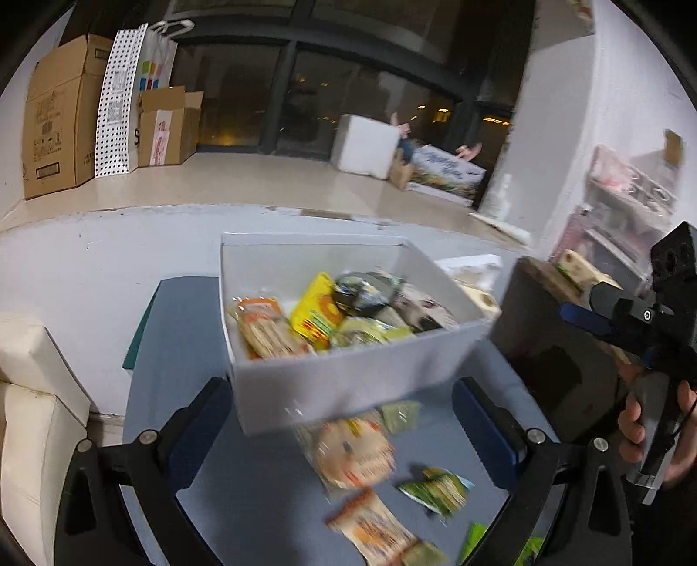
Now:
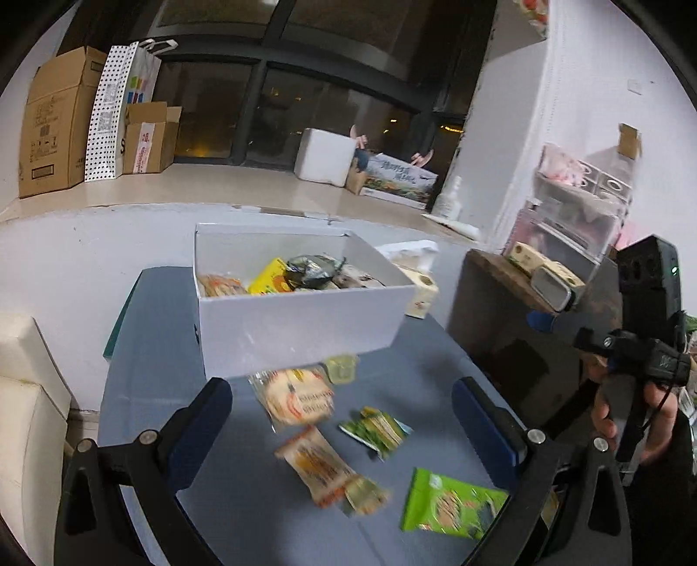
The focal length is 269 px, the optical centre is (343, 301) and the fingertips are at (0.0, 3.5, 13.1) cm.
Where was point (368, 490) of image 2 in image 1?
[427, 557]
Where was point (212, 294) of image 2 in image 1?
[250, 340]
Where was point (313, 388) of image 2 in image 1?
[372, 445]
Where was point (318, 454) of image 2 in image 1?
[378, 524]
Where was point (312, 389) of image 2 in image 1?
[370, 447]
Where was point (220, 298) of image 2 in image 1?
[265, 359]
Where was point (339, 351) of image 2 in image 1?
[397, 393]
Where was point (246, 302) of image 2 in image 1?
[296, 363]
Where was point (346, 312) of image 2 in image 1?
[410, 358]
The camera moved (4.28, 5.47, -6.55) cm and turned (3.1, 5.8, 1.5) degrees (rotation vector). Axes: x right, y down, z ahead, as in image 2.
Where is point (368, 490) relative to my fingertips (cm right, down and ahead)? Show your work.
In image 1: (427, 557)
Lens distortion: too large to triangulate
Depth ≈ 20.0 cm
Right of the camera ≈ 2.3 cm
Down from the camera ≈ 17.3 cm
Offset = (right, down, depth) - fingertips = (2.3, 17.3, 20.0) - (0.0, 3.5, 13.1) = (2.3, 13.8, 6.9) cm
Between the fingers? no
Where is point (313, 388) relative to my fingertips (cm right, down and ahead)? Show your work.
In image 1: (372, 445)
Lens distortion: too large to triangulate
Depth ≈ 29.7 cm
Right of the camera ≈ -3.4 cm
Down from the camera ≈ 10.0 cm
Offset = (right, down, depth) - fingertips = (-3.4, 10.0, 29.7) - (0.0, 3.5, 13.1) = (-3.4, 6.5, 16.6) cm
Between the fingers? no
